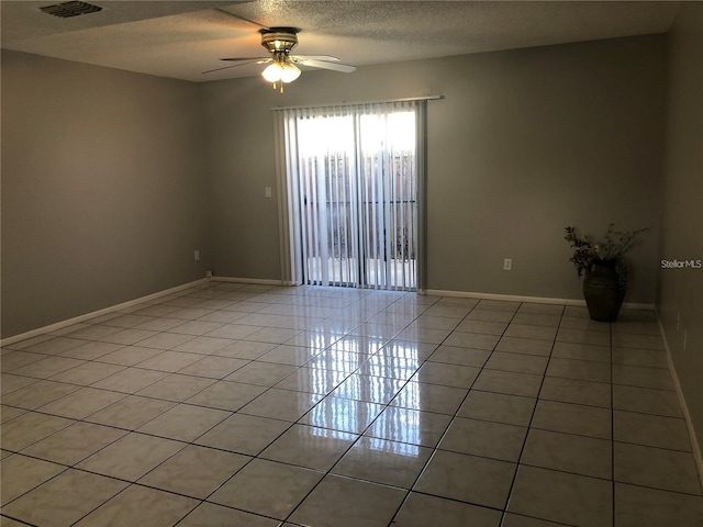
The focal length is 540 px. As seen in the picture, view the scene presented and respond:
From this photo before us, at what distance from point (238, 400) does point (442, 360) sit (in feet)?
4.68

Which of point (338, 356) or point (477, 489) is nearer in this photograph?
point (477, 489)

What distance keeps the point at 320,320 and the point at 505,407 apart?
226 centimetres

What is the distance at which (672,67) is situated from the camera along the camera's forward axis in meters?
4.12

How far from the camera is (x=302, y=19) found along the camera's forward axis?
3.80m

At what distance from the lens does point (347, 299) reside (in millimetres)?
5707

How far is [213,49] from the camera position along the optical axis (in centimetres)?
466

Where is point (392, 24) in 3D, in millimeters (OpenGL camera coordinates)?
(303, 1758, -4004)

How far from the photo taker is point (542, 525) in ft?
6.72

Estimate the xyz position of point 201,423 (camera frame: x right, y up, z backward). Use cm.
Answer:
(-82, -87, -297)

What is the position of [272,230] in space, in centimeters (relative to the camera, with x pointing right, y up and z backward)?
(-92, 39, -639)

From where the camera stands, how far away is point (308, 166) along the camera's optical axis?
20.1 ft

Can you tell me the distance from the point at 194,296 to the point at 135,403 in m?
2.84

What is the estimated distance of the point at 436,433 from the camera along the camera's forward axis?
2783 mm

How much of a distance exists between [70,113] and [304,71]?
92.7 inches

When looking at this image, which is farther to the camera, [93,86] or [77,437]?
[93,86]

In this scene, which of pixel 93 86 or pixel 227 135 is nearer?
pixel 93 86

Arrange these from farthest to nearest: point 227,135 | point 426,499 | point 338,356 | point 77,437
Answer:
point 227,135, point 338,356, point 77,437, point 426,499

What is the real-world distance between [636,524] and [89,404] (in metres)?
2.91

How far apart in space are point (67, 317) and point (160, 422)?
8.24ft

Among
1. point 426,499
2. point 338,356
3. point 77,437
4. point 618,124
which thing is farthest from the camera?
point 618,124

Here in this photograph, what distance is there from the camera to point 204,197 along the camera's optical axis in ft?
21.8

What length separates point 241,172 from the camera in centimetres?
645
